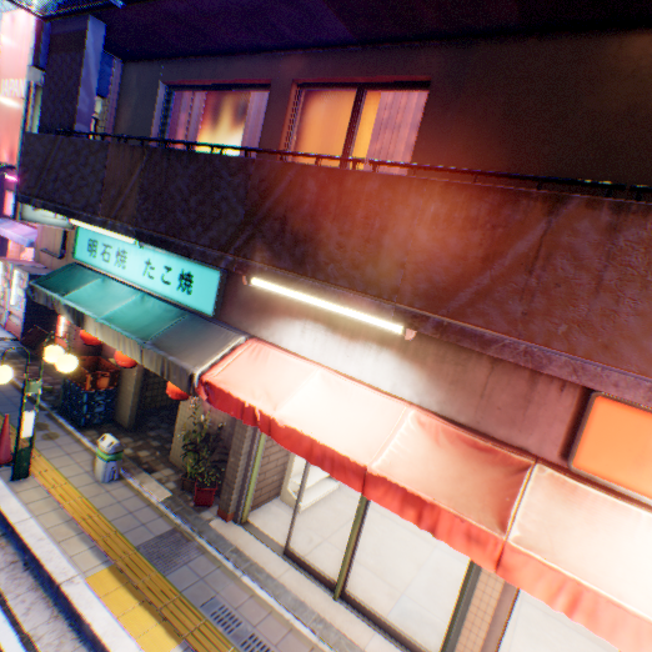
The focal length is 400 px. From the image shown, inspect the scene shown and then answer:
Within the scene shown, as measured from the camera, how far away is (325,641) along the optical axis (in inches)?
196

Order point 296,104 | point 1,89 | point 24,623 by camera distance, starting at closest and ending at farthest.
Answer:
point 24,623, point 296,104, point 1,89

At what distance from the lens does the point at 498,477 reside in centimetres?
368

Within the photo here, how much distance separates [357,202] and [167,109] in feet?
19.1

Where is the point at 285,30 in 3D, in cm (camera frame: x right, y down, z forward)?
(-51, -385, 525)

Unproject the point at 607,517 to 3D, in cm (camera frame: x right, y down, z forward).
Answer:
(239, 163, 324)

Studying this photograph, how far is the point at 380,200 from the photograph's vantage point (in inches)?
136

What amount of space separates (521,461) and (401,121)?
169 inches

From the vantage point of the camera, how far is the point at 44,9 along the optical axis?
260 inches

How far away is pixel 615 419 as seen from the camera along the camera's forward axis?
3301 millimetres

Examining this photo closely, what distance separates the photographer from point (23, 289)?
1274cm

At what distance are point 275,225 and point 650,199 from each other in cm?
349

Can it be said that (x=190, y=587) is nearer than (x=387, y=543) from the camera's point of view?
Yes

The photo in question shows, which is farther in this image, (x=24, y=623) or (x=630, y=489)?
(x=24, y=623)

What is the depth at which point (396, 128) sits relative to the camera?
204 inches

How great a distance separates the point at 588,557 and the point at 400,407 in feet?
6.82

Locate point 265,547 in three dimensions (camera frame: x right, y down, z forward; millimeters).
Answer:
(-929, 3472, 6331)

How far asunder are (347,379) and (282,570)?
3.26m

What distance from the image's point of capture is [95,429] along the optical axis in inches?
341

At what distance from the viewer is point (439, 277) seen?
3.16 meters

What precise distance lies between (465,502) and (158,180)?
5.15 m

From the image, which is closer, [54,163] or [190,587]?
[190,587]

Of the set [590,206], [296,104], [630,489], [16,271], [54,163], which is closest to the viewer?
[590,206]
